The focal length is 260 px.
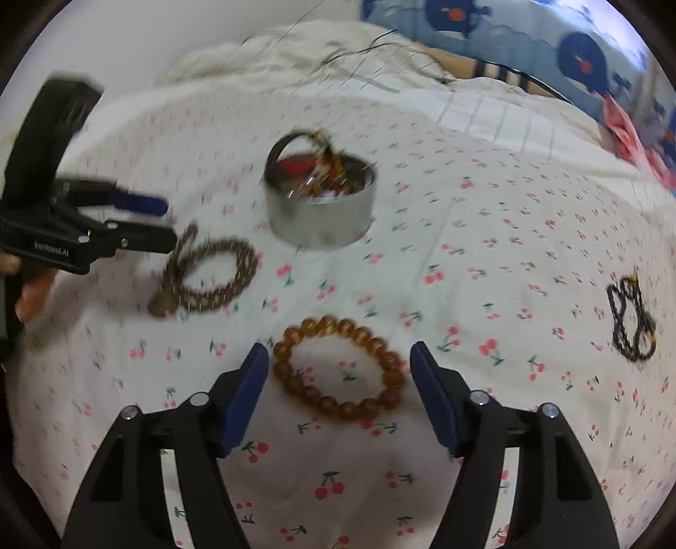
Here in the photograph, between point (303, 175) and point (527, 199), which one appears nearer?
point (303, 175)

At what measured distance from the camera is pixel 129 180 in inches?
10.86

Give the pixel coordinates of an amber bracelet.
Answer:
(338,370)

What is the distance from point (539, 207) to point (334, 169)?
23.3 centimetres

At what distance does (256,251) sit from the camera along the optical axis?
0.202 m

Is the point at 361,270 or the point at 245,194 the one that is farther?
the point at 245,194

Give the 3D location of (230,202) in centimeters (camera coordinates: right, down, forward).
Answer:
(-11.0, -8.2, 23.8)

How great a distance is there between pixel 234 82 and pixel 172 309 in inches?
25.33

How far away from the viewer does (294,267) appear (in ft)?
0.631

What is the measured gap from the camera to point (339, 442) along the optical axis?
0.113 metres

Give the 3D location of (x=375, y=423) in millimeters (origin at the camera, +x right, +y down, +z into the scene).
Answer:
(18, 72, 119)

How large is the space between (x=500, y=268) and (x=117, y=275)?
1.136ft

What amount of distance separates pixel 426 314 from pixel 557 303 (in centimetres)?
11.6

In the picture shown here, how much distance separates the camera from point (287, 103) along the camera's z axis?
43.5cm

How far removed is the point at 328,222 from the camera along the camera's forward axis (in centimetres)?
19.0

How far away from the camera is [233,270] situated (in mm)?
188

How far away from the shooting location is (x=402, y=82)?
48.7 centimetres

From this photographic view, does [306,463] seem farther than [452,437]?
Yes
